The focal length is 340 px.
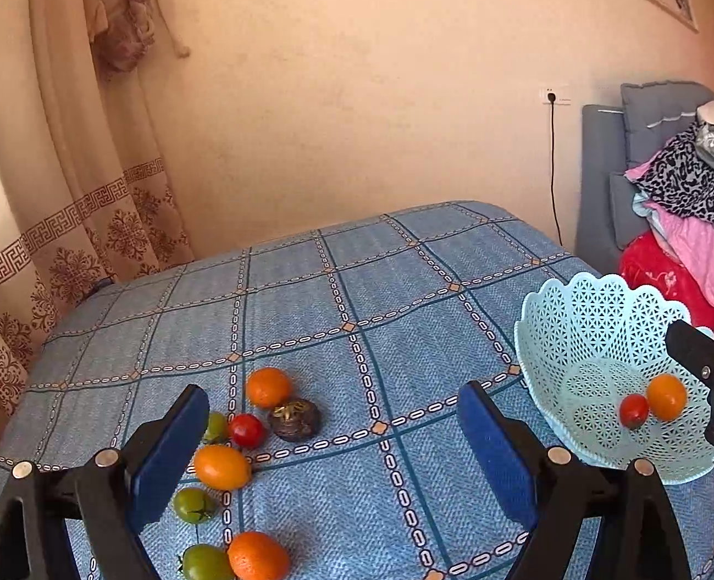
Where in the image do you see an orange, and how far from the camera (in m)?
[259,558], 0.142 m

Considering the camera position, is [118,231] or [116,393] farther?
[118,231]

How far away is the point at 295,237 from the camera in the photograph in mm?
581

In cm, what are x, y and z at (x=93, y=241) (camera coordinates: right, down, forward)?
(-57.6, -11.1, 57.4)

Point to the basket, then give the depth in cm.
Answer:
[605, 326], 26.0 cm

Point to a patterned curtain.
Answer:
(6, 260)

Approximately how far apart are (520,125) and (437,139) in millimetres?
381

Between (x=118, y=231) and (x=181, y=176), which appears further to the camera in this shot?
(x=181, y=176)

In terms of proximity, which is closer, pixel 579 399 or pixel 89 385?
pixel 579 399

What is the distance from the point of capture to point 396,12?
859 mm

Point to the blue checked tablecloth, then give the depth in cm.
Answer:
(336, 315), 37.4 cm

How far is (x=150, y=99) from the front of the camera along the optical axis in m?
0.856

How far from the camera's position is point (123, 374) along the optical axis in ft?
1.064

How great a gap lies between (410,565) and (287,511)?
9.4 cm

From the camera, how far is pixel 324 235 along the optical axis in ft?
1.877

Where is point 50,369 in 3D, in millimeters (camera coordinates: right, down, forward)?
(-434, 114, 324)

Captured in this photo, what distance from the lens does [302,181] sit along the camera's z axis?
112.3cm

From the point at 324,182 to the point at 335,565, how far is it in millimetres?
1126

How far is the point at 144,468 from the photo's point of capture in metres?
0.062

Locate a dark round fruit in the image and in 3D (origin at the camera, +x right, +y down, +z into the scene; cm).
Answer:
(296, 418), at (-4.6, 9.9, 24.5)

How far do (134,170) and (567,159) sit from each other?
1.715 metres

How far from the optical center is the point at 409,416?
256 mm

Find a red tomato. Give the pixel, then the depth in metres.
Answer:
(247, 429), 0.240 metres
